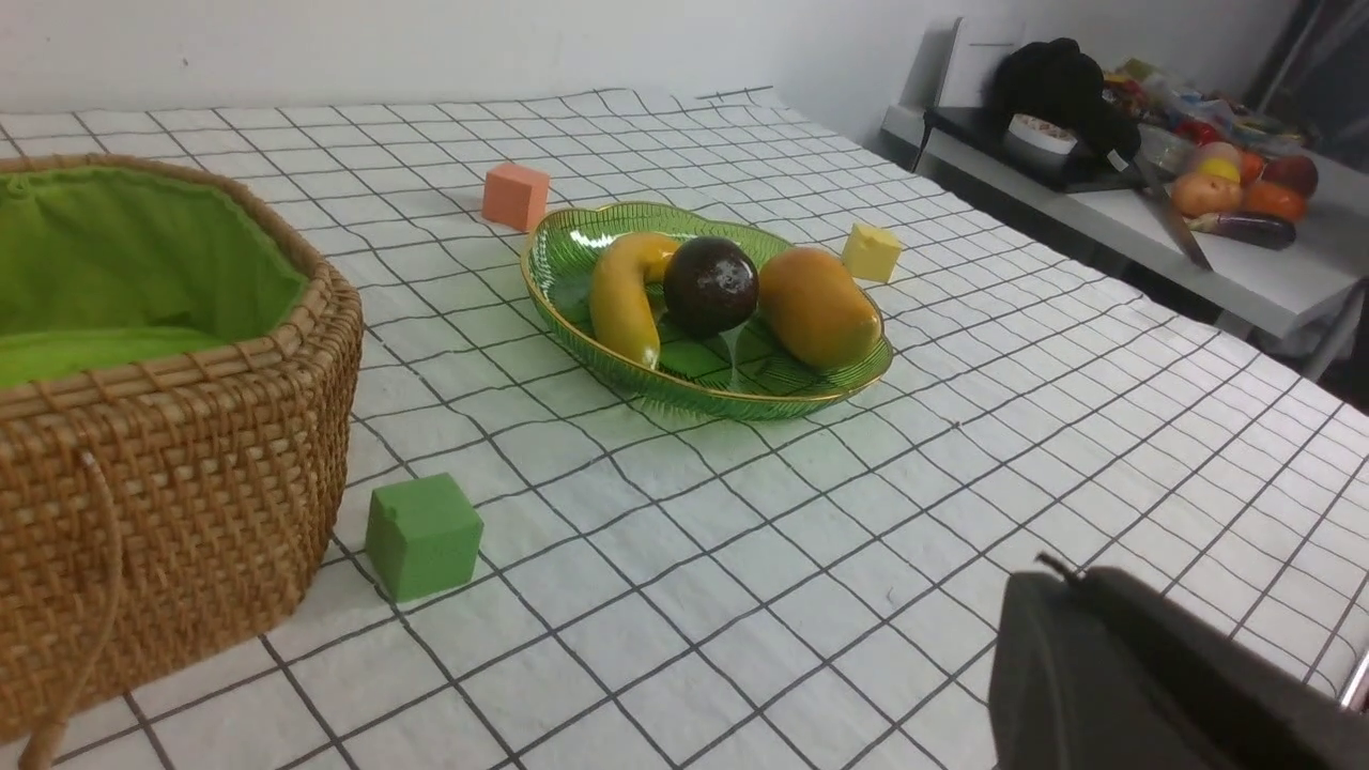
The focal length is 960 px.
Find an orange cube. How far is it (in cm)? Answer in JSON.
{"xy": [516, 183], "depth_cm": 73.0}
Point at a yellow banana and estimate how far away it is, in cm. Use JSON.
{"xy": [634, 260], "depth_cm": 64.7}
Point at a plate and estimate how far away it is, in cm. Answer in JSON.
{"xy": [749, 365], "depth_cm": 64.0}
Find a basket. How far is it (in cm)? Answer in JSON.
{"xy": [173, 456], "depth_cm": 29.9}
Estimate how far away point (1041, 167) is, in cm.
117.5
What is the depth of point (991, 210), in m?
1.238
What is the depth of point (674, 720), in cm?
40.7
